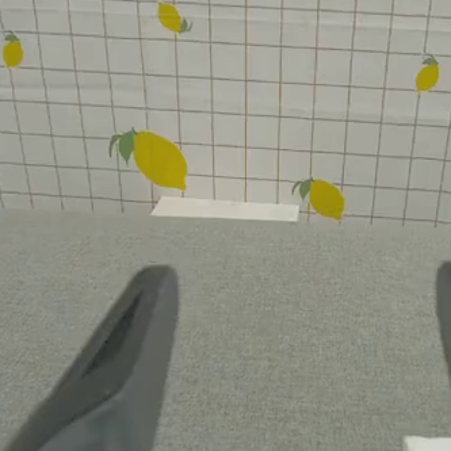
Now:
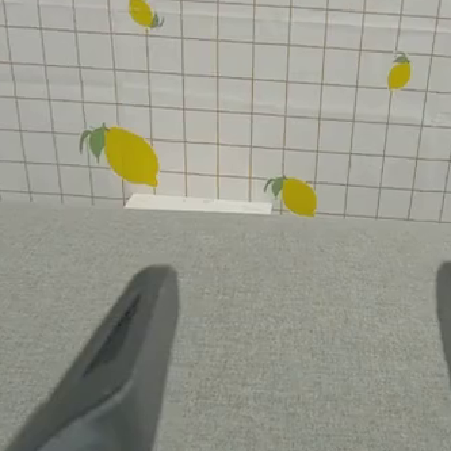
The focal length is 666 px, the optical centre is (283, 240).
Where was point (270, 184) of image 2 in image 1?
[297, 187]
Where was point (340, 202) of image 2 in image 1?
[367, 204]
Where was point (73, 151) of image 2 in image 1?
[103, 155]
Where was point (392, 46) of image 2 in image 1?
[420, 48]
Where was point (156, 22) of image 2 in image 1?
[184, 27]
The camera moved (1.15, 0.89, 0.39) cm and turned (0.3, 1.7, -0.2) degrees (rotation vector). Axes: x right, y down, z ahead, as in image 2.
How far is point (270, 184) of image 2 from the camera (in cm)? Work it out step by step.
Same point in image 1: (297, 187)
Lens distortion: small
Corrected for the turn = (297, 187) rotated by (-0.3, -1.7, 0.2) degrees = (277, 191)
Disparity in x = 277 - 270 = 7 px, too small to triangulate
Estimated depth ≈ 103.8 cm
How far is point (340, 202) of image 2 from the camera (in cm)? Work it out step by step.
Same point in image 1: (367, 204)
Lens distortion: small
Corrected for the turn = (367, 204) rotated by (-0.3, -1.7, 0.2) degrees = (347, 208)
Disparity in x = 347 - 340 = 7 px, too small to triangulate
Estimated depth ≈ 102.0 cm
